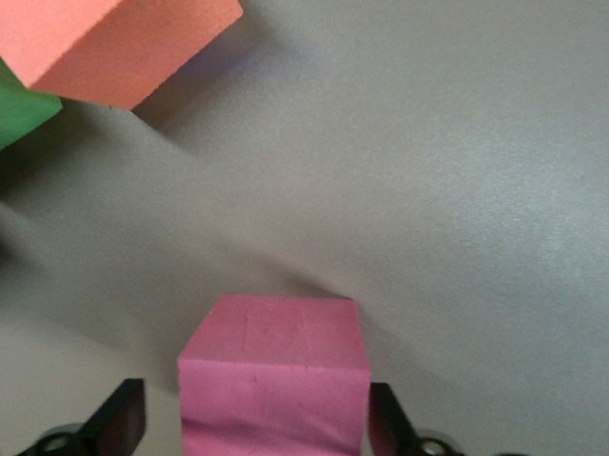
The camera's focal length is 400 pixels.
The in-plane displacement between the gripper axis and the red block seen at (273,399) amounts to 8 mm to the right and 21 mm up.
